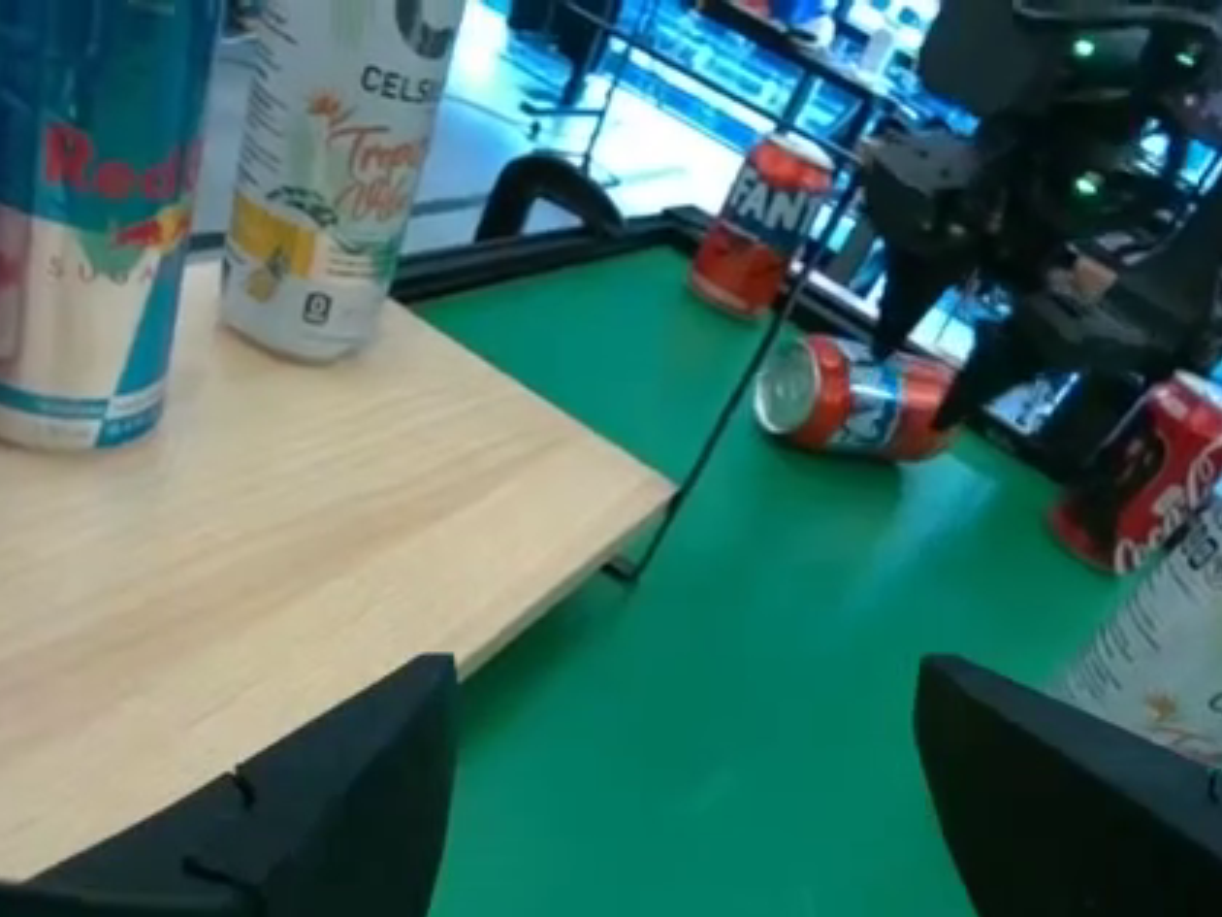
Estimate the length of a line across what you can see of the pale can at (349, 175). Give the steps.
Real size ≈ 5.3 cm
Endpoints: (241, 161), (416, 185)
Apparent size = √((416 - 241)² + (185 - 161)²) = 177 px
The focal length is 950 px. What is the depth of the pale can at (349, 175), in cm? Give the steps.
Depth = focal length · real size / apparent size = 950 · 5.3 / 177 = 28.4 cm
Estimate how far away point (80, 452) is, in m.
0.255
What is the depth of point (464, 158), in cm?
317.2
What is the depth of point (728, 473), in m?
0.520
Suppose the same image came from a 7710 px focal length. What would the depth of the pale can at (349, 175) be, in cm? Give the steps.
Depth = focal length · real size / apparent size = 7710 · 5.3 / 177 = 230.9 cm
